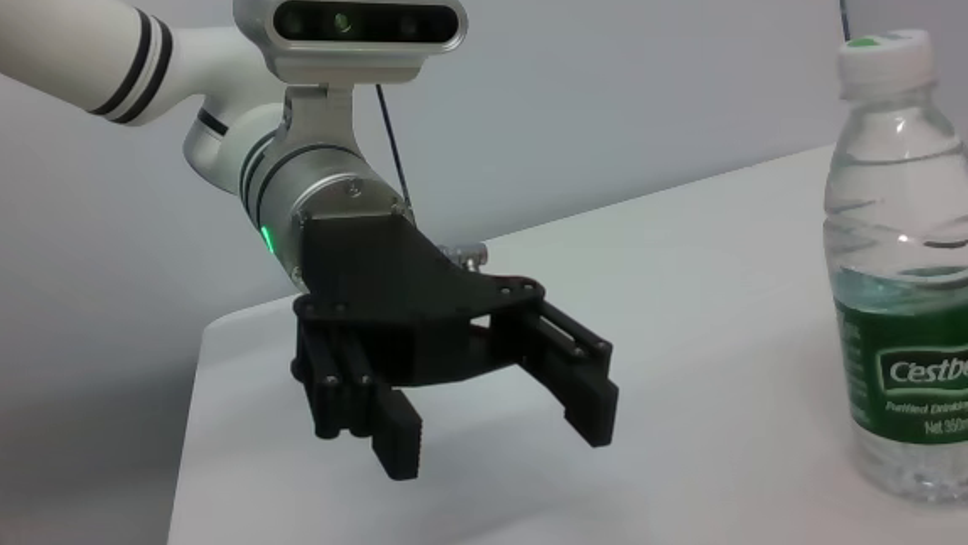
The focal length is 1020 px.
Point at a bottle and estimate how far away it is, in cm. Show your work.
Position in the image: (904, 328)
Edges: (895, 31), (895, 495)
Size in the image = 495 − 31 = 464 px
Physical size ≈ 18.0 cm
Depth = focal length × physical size / size in the image = 1020 × 18.0 / 464 = 39.6 cm
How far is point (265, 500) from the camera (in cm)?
52.8
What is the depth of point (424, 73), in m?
0.85
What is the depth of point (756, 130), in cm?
90.7
